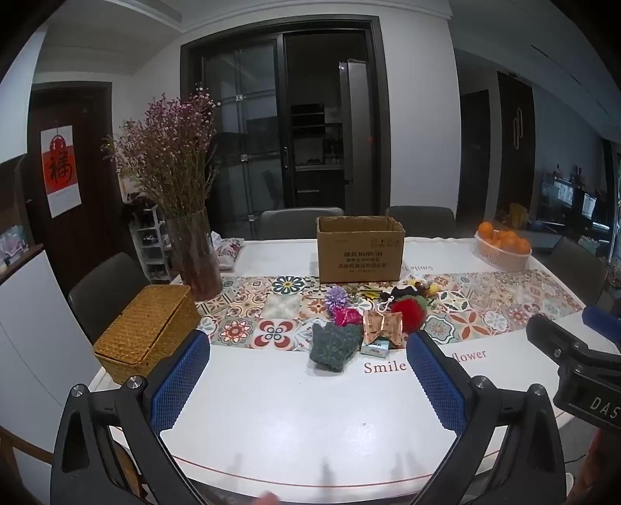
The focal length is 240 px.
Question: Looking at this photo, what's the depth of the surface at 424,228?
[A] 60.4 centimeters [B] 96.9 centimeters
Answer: B

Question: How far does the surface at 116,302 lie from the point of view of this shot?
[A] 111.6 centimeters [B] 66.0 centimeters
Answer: B

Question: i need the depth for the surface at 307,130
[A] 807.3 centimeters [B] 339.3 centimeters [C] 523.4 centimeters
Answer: B

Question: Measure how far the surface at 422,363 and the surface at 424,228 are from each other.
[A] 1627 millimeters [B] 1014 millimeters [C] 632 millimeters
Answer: B

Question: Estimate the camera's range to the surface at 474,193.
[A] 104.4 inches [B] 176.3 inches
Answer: A

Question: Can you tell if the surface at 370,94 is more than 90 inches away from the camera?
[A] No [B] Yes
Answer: A

